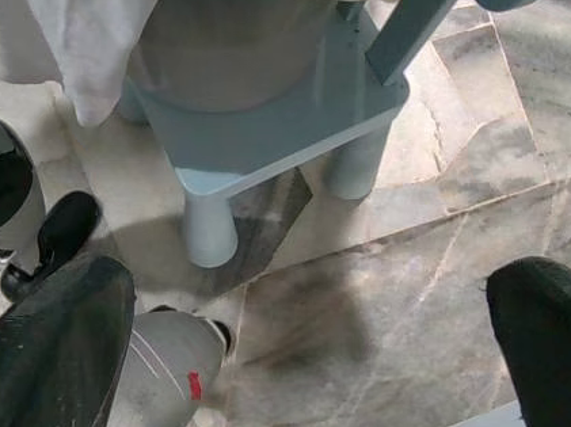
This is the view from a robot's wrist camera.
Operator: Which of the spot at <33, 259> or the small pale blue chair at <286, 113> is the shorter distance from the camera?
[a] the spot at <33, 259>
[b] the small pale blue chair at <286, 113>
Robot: [b]
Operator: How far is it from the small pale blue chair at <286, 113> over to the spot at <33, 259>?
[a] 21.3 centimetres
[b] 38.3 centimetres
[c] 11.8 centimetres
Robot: [b]
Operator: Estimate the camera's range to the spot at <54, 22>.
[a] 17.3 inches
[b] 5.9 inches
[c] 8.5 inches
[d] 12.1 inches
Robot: [d]
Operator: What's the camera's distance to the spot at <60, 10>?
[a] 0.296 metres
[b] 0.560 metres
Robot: [a]
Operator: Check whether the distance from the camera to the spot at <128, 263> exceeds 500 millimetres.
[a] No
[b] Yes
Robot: [b]
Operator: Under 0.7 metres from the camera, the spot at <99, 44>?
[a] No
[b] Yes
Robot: [b]
